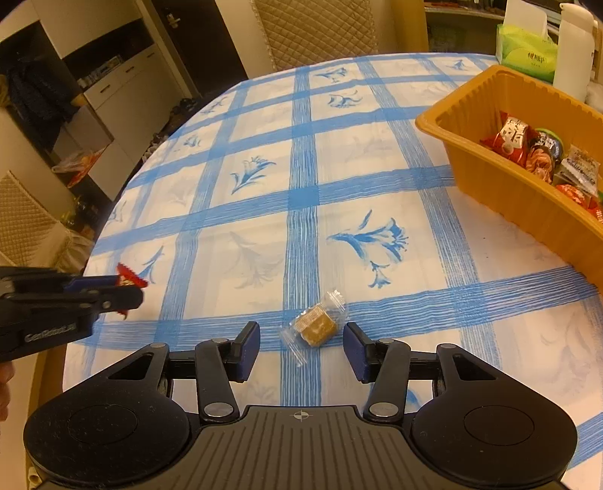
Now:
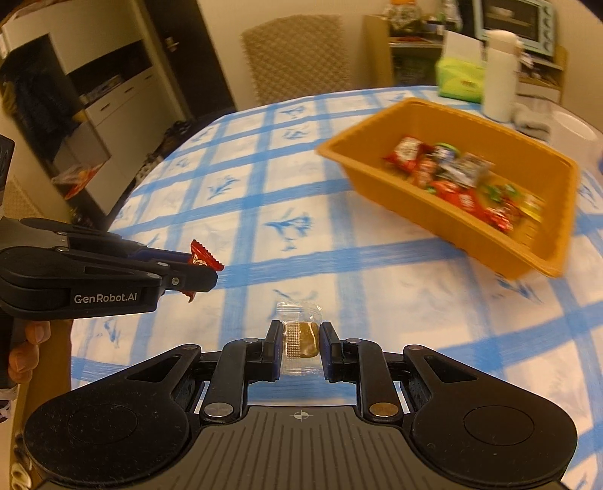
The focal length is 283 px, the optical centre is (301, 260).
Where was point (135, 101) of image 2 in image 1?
[138, 81]
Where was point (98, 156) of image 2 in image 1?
[100, 140]
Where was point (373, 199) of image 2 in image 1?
[486, 203]
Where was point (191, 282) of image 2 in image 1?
moved
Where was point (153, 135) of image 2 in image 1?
[158, 114]
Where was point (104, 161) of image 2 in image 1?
[107, 144]
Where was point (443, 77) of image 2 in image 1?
[506, 47]
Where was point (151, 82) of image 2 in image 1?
[153, 60]
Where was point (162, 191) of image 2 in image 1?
[167, 180]
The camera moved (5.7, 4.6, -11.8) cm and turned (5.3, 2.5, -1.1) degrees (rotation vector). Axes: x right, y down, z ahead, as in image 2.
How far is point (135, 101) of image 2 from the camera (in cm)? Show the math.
Same point in image 1: (138, 81)
Lens distortion: too large to triangulate
Depth ≈ 201.3 cm
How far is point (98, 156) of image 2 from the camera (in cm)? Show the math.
Same point in image 1: (100, 140)
Lens distortion: too large to triangulate
Depth ≈ 172.0 cm
